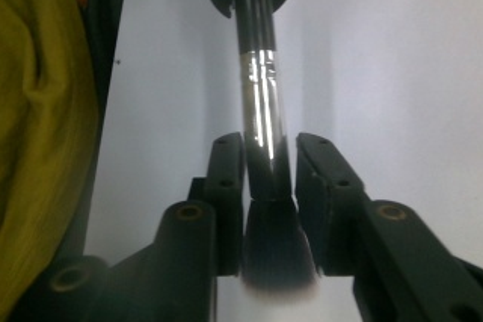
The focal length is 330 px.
The longest measurement of the silver ferrule near x=264, y=132 is around 39 mm.
A grasp on the silver ferrule near x=264, y=132 requires a jaw opening of about 10 mm.
